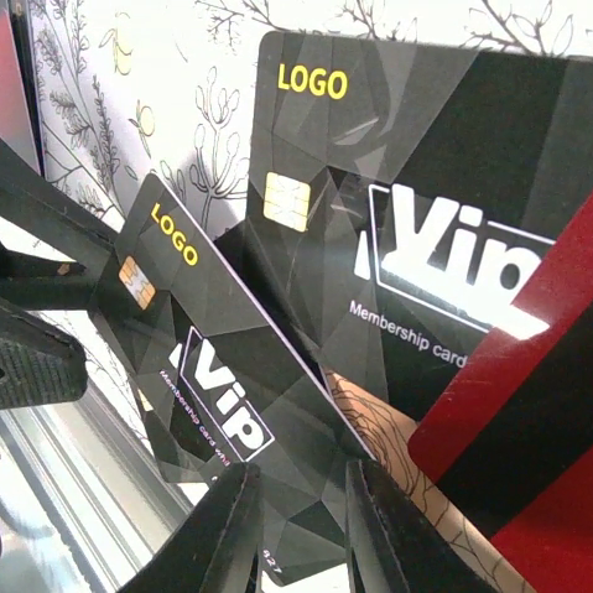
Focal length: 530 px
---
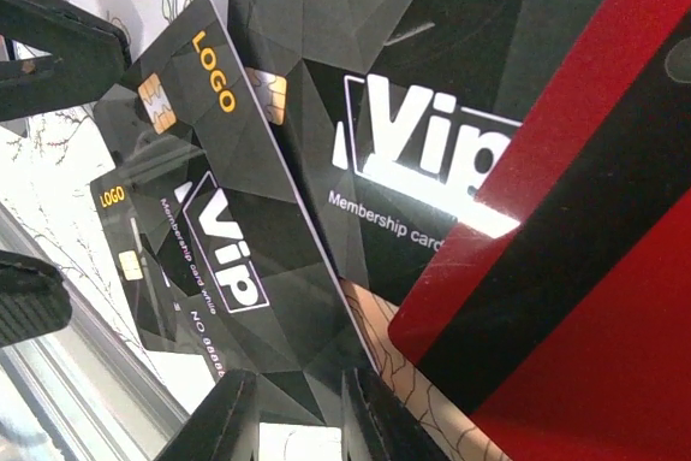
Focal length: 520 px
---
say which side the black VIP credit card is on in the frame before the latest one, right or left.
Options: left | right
right
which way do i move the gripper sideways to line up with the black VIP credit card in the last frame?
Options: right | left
left
